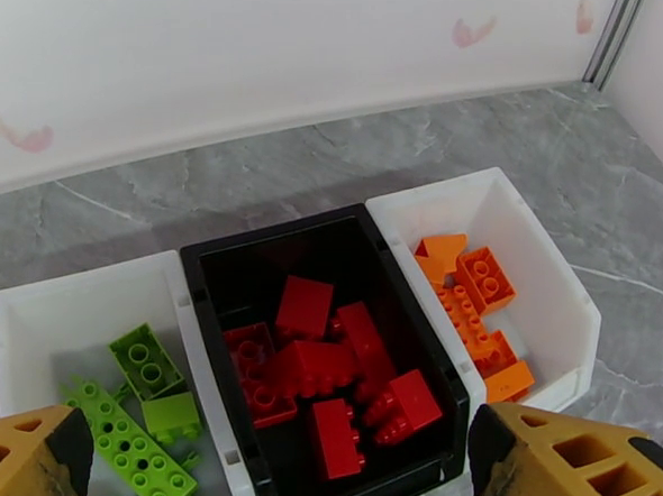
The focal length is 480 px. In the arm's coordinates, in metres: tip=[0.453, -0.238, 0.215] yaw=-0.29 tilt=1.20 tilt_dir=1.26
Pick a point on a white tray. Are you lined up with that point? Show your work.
White tray: pixel (545, 263)
Going straight down, the gripper lands at: (267, 493)
Error right in the picture ~ 0.192 m
Error up in the picture ~ 0.137 m
Picture right, in the arm's axes = (cos(yaw), sin(yaw)) = (cos(-0.29), sin(-0.29)) = (0.958, -0.286)
Picture up, in the arm's axes = (-sin(yaw), cos(yaw)) = (0.286, 0.958)
Move = error right * picture right + error up * picture up = 0.192 * (0.958, -0.286) + 0.137 * (0.286, 0.958) = (0.223, 0.076) m
Goal = tip + move = (0.453, -0.238) + (0.223, 0.076) = (0.676, -0.162) m
Length of the move = sqrt(0.223**2 + 0.076**2) = 0.236 m
Lined up (within 0.02 m)? 0.236 >= 0.02, so no
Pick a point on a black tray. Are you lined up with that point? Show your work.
Black tray: pixel (298, 235)
Going straight down, the gripper lands at: (267, 493)
Error right in the picture ~ 0.016 m
Error up in the picture ~ 0.152 m
Picture right, in the arm's axes = (cos(yaw), sin(yaw)) = (cos(-0.29), sin(-0.29)) = (0.958, -0.286)
Picture up, in the arm's axes = (-sin(yaw), cos(yaw)) = (0.286, 0.958)
Move = error right * picture right + error up * picture up = 0.016 * (0.958, -0.286) + 0.152 * (0.286, 0.958) = (0.059, 0.141) m
Goal = tip + move = (0.453, -0.238) + (0.059, 0.141) = (0.512, -0.097) m
Length of the move = sqrt(0.059**2 + 0.141**2) = 0.153 m
Lined up (within 0.02 m)? 0.153 >= 0.02, so no
